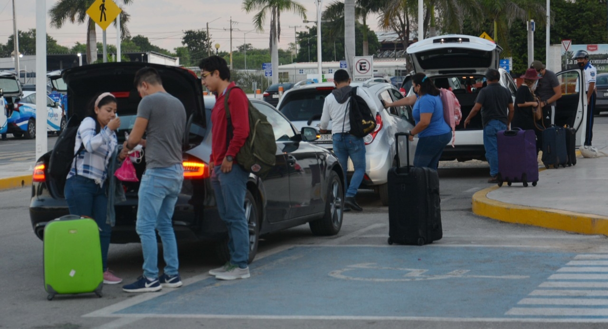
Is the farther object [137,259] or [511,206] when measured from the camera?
[511,206]

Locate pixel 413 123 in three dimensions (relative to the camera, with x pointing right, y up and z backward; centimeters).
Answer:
(166, 63, -1352)

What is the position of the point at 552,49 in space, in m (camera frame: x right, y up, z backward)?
(16.82, 7.78, -60.16)

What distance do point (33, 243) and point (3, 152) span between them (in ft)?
51.1

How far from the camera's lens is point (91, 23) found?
47375 mm

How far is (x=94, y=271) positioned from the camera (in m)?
6.69

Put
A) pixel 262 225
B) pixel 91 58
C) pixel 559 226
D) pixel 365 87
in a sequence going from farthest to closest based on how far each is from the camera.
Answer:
pixel 91 58
pixel 365 87
pixel 559 226
pixel 262 225

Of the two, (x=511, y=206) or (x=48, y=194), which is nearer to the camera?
(x=48, y=194)

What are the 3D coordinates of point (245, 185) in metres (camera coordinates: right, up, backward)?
(-0.49, -0.17, -7.41)

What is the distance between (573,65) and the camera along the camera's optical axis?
19500mm

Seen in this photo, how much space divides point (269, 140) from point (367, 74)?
1908 cm

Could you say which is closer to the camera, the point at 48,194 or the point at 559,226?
the point at 48,194

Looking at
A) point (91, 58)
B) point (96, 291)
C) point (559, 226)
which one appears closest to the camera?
point (96, 291)

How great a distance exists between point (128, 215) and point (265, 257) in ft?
5.18

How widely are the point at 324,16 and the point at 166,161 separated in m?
53.8

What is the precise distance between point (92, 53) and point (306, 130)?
41.1 metres

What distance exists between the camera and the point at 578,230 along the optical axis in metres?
9.52

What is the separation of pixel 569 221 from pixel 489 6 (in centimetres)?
3991

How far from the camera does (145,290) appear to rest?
691 centimetres

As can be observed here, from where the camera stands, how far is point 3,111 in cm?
2817

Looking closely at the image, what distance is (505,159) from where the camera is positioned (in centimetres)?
1244

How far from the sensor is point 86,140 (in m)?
6.93

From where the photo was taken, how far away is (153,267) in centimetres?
693
